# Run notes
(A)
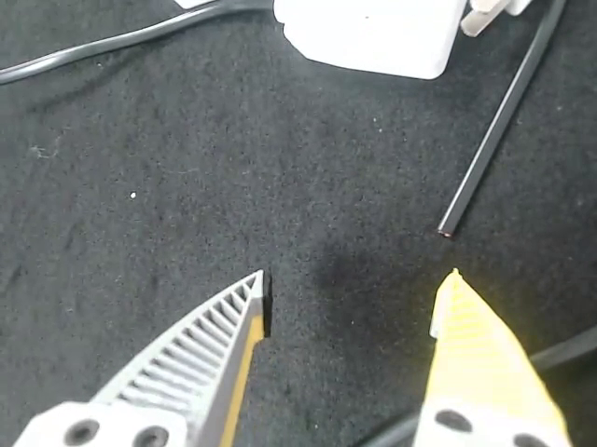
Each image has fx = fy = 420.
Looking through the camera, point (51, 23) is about 18.9 cm away.
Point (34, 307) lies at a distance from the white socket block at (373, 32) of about 16.6 cm.
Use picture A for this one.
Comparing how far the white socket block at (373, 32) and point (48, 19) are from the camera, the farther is point (48, 19).
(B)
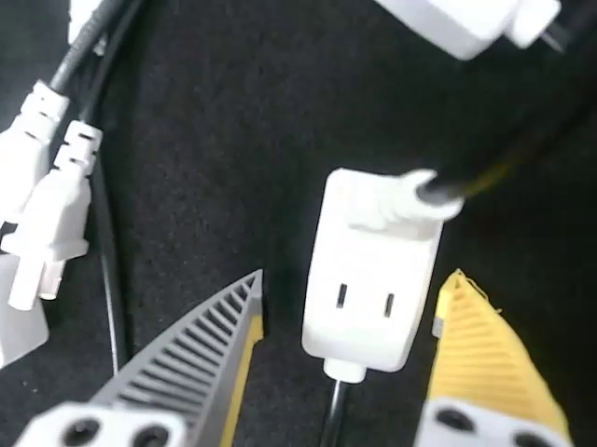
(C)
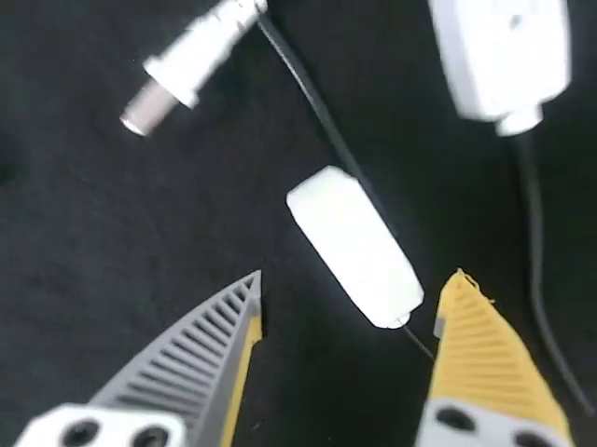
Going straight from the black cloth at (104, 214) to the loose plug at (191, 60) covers 6.1 cm.
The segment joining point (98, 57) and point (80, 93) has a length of 1.3 cm.
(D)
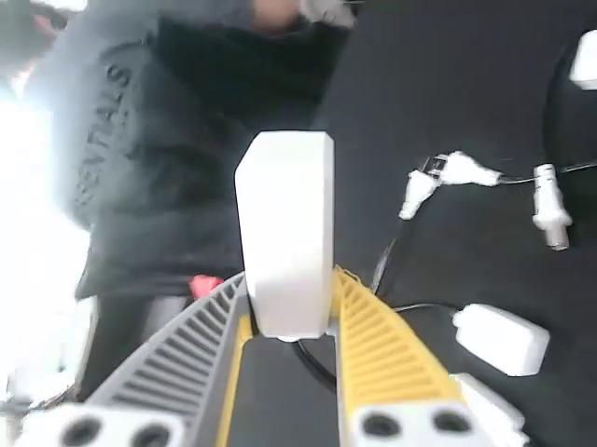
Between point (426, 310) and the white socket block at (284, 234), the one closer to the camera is the white socket block at (284, 234).
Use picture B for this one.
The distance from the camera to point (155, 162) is 13.0 cm.
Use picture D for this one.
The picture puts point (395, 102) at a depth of 38.9 cm.
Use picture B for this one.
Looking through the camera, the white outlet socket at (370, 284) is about 11.3 cm away.
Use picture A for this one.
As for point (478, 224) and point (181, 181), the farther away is point (181, 181).
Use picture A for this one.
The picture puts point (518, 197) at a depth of 12.2 cm.
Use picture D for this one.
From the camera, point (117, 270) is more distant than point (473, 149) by 24.2 cm.
